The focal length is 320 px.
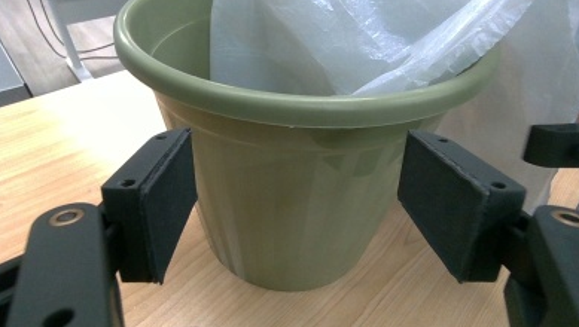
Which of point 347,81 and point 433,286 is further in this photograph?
point 433,286

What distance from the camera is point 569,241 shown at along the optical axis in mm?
64

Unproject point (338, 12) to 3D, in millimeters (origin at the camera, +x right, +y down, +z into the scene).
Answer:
(26, -80, 169)

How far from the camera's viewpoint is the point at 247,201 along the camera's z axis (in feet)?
0.59

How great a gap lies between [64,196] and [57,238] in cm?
32.5

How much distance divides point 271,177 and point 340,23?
0.292 ft

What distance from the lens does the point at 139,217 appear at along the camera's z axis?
7.0cm

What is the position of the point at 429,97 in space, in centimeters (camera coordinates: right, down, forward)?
(5.5, -2.6, 12.8)

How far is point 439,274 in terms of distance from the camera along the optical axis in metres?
0.29

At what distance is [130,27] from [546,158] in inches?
9.45

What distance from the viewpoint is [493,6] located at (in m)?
0.15

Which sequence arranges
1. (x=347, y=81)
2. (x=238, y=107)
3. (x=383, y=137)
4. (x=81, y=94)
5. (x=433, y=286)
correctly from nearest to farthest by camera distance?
1. (x=238, y=107)
2. (x=383, y=137)
3. (x=347, y=81)
4. (x=433, y=286)
5. (x=81, y=94)

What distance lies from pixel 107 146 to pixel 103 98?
0.390 feet

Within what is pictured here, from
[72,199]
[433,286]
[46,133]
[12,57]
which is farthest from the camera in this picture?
[12,57]

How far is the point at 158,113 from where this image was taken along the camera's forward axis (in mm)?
441

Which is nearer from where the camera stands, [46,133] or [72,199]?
[72,199]

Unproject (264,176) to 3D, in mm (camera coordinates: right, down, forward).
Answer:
(-13, 6, 159)

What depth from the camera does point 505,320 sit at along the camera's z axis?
26.3 centimetres

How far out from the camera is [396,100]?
4.85 inches

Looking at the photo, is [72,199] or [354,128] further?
[72,199]

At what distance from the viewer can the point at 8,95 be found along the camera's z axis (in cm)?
143.6

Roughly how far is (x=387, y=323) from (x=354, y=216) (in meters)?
0.12

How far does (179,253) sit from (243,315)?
82 mm
